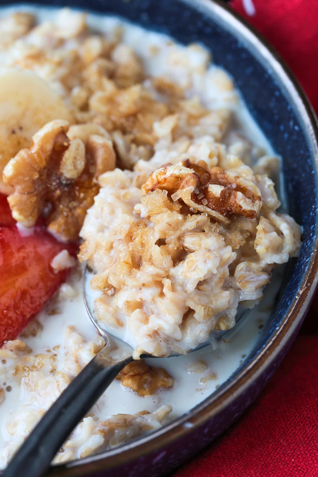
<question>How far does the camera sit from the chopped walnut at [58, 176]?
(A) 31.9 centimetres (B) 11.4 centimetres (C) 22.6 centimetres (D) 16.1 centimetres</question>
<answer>D</answer>
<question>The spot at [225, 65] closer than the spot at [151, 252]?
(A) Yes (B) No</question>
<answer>B</answer>
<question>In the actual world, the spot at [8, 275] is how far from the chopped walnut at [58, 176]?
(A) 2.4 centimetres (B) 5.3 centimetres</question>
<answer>A</answer>
